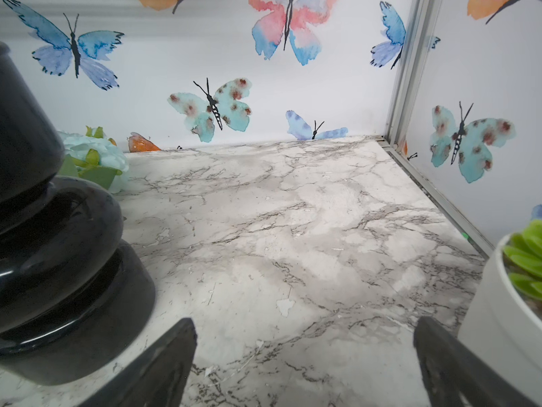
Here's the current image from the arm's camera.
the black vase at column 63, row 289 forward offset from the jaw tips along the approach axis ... 0.026m
